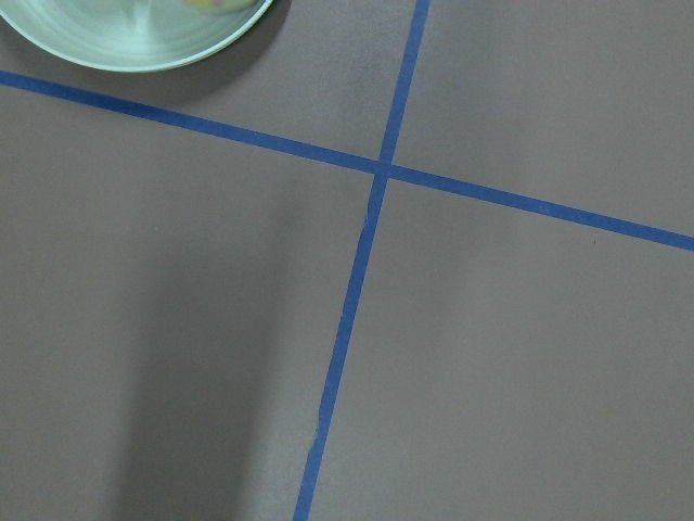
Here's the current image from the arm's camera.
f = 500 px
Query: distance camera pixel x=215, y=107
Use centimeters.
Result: Roughly 36.2 cm.
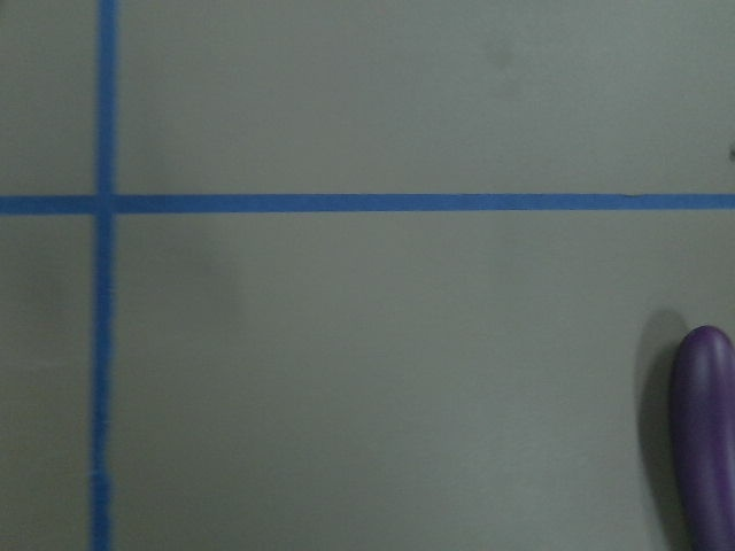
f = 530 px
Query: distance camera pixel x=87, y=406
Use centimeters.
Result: Roughly 27.9 cm.
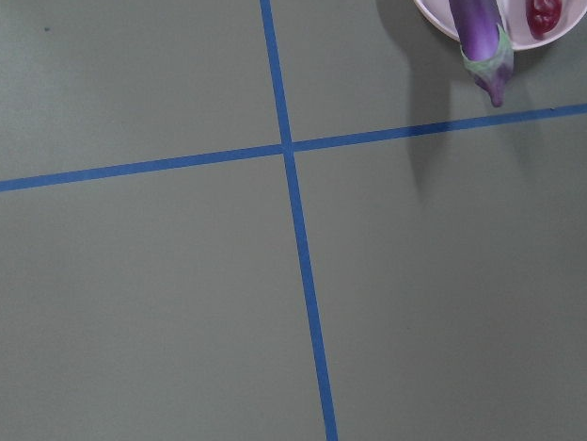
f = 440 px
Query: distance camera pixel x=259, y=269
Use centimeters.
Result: Roughly 40.5 cm.
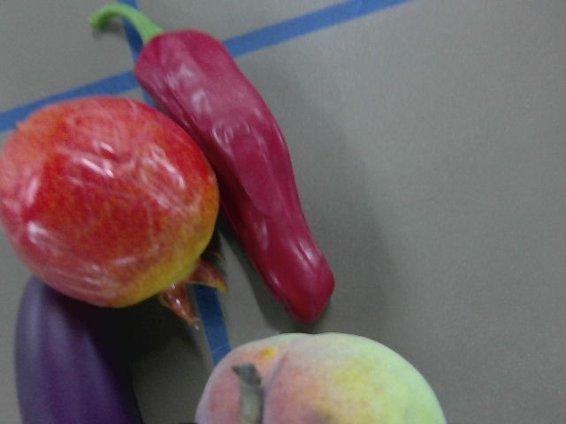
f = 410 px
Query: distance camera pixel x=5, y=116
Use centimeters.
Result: Roughly 20.9 cm.
